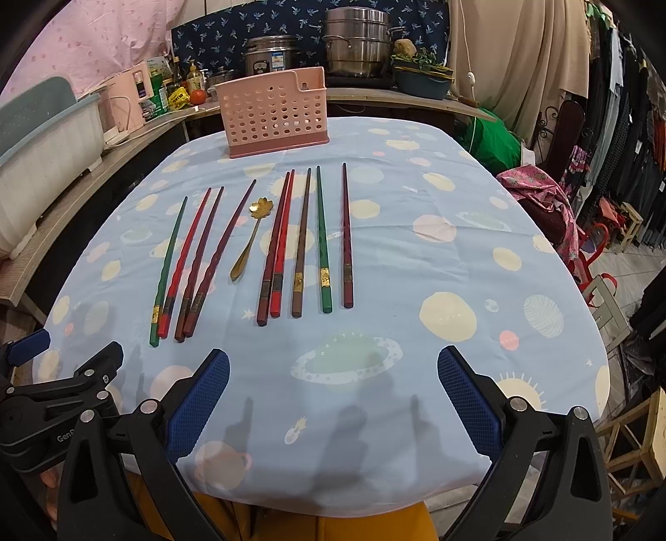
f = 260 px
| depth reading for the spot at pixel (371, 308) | 19.3 cm |
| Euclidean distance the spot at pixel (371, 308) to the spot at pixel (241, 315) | 10.1 cm |
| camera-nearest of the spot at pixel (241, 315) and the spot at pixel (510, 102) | The spot at pixel (241, 315) |
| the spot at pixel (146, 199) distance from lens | 33.5 cm |
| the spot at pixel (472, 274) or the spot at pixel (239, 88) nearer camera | The spot at pixel (472, 274) |
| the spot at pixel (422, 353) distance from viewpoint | 16.7 cm |
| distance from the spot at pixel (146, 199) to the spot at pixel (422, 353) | 45.5 cm |
